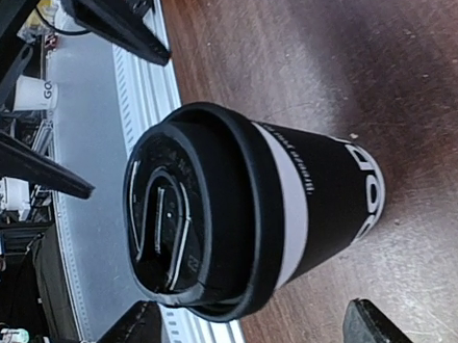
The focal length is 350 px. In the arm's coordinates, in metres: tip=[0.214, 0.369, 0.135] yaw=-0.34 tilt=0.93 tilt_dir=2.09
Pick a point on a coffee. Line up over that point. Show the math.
Coffee: at (252, 209)
Going straight down, the gripper lands at: (407, 249)
Error right in the image ≈ -0.006 m
Error up in the image ≈ 0.033 m
Image right, in the arm's axes = (cos(yaw), sin(yaw)) = (cos(-0.34), sin(-0.34)) = (0.943, -0.333)
Image up, in the arm's axes = (-sin(yaw), cos(yaw)) = (0.333, 0.943)
Move = error right × image right + error up × image up = -0.006 × (0.943, -0.333) + 0.033 × (0.333, 0.943) = (0.005, 0.033) m
Goal = tip + move = (0.214, 0.369) + (0.005, 0.033) = (0.219, 0.402) m
Distance to move = √(0.005² + 0.033²) = 0.033 m
Lined up before the move (within 0.02 m)? 0.033 ≥ 0.02, so no
